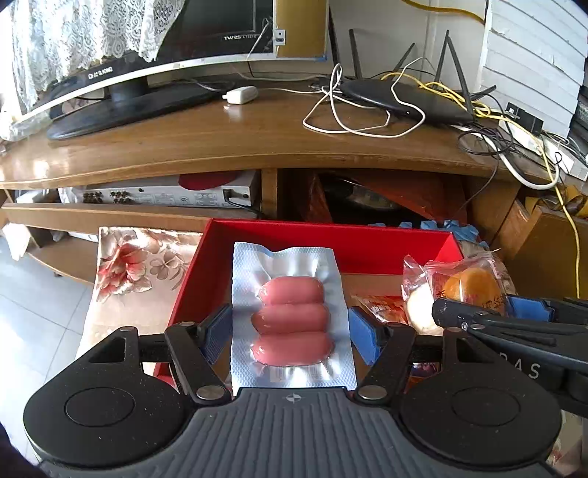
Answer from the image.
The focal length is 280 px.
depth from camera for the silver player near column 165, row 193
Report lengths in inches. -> roughly 14.2in
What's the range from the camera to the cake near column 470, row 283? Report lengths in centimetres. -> roughly 15.0cm
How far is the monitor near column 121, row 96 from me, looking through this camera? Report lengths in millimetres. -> roughly 490mm
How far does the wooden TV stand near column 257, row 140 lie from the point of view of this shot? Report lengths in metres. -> roughly 0.306m
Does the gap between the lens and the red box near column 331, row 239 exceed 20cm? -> yes
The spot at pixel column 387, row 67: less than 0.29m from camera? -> no
